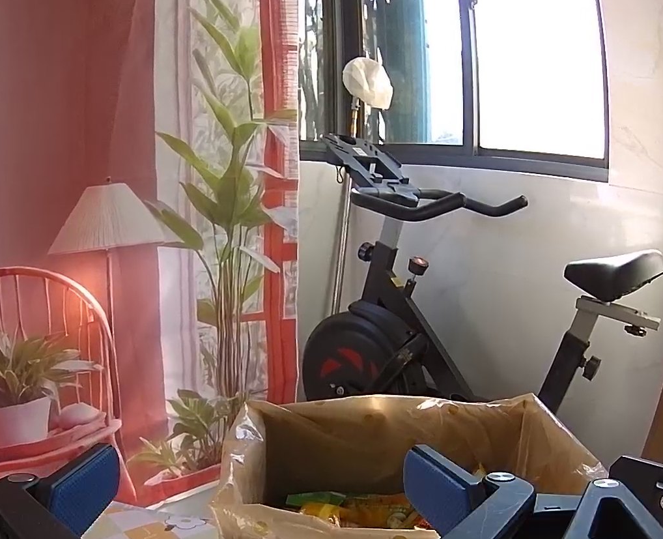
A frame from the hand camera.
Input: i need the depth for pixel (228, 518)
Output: 27.6 centimeters
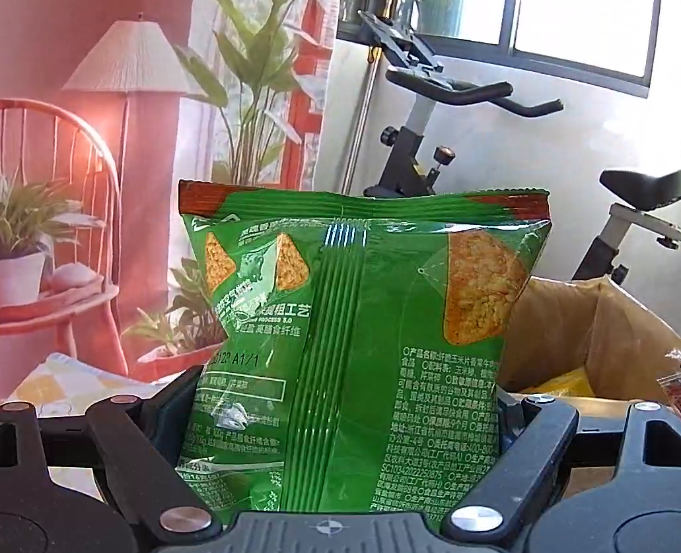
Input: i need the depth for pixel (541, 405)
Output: 9.8 centimeters
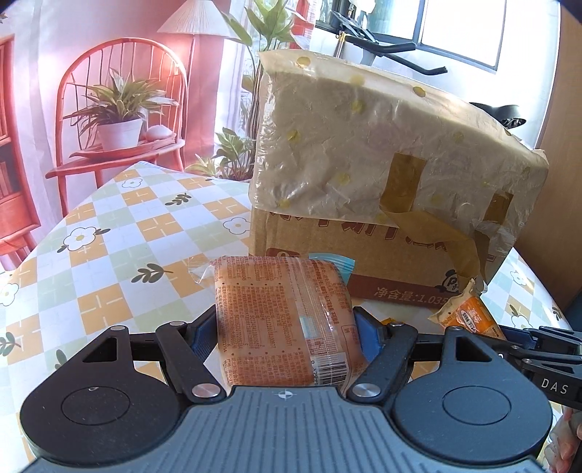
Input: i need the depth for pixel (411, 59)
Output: 102.2 centimeters
